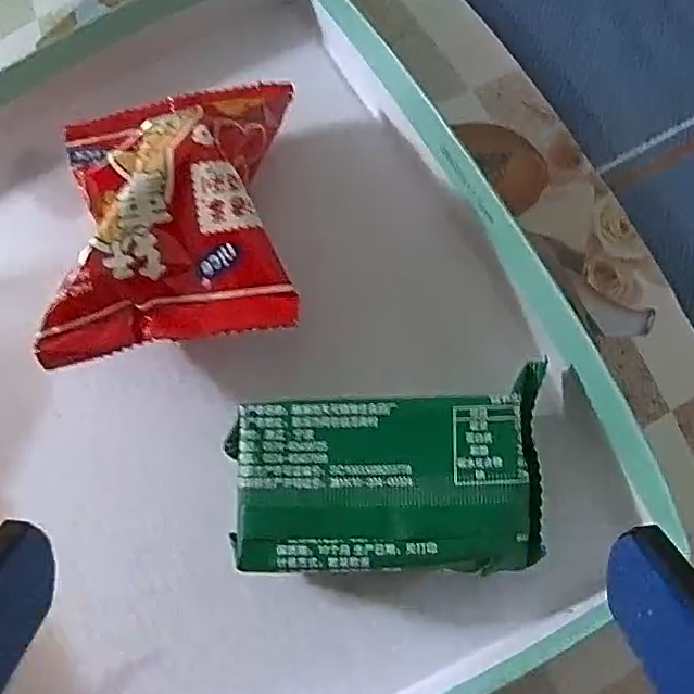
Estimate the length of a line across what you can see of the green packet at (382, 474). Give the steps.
Actual span ≈ 7.0 cm
Endpoints: (238, 485), (536, 464)
Apparent span = sqrt((536 - 238)^2 + (485 - 464)^2) = 299 px
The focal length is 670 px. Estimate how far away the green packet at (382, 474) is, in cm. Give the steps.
Depth = focal length * actual span / apparent span = 670 * 7.0 / 299 = 15.7 cm
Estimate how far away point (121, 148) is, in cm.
17.8
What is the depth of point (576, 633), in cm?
13.8
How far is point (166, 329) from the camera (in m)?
0.16
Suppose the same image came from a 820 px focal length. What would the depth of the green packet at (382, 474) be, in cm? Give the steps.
Depth = focal length * actual span / apparent span = 820 * 7.0 / 299 = 19.2 cm
